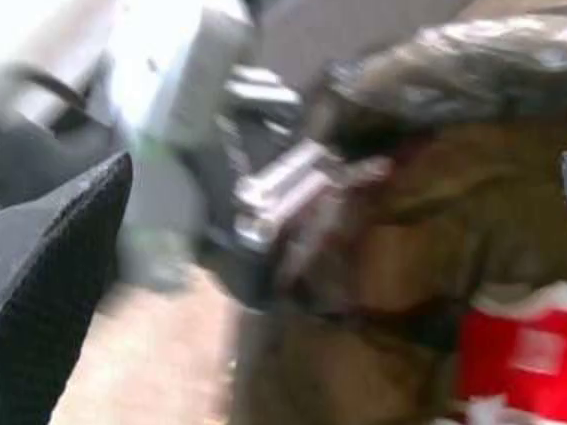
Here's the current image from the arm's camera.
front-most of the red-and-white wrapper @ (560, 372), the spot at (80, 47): red-and-white wrapper @ (560, 372)
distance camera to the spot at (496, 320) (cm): 47
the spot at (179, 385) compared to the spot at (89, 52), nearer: spot at (89, 52)
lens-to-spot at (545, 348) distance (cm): 44
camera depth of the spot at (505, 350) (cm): 46
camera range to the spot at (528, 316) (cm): 46
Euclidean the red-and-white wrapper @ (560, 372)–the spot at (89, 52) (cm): 56
